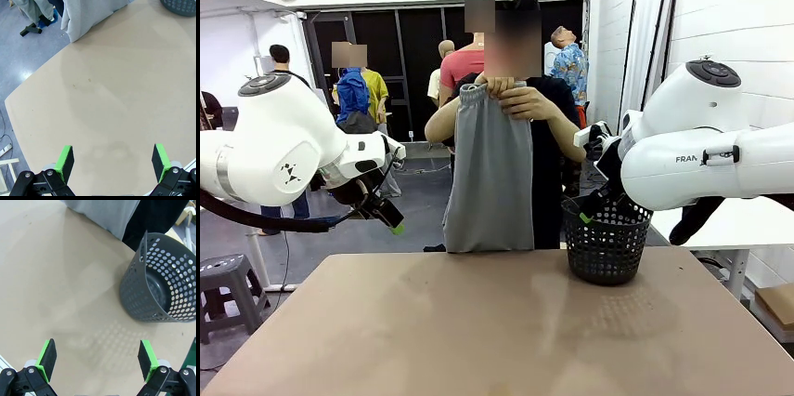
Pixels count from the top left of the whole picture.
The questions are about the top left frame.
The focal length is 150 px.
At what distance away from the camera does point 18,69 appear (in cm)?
176.7

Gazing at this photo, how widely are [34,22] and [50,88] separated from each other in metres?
1.86

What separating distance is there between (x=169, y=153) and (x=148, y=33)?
399 millimetres

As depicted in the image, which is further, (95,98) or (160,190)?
(95,98)

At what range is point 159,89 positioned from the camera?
424 millimetres

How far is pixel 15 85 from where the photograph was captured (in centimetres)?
171.9

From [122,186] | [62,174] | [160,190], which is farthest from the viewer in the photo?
[122,186]

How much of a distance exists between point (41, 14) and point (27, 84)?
1.78 metres

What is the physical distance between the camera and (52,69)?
1.790ft

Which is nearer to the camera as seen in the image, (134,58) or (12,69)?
(134,58)

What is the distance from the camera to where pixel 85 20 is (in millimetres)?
479

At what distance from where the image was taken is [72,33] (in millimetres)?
496

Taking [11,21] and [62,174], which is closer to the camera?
[62,174]

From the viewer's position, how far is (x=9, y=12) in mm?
2293

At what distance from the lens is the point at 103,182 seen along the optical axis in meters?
0.40

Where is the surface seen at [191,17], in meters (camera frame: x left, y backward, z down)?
(-0.379, -0.443, -0.318)

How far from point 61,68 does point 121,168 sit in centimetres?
40.0

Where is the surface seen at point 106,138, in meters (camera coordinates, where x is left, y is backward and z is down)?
(-0.026, -0.434, 0.122)

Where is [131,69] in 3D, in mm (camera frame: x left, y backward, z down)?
(-108, -463, -92)

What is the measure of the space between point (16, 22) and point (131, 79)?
2589 mm

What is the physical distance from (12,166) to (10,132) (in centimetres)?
44.2

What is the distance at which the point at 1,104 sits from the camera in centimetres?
172.8

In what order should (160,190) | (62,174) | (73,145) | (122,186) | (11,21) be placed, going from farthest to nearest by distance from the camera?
(11,21), (73,145), (122,186), (62,174), (160,190)
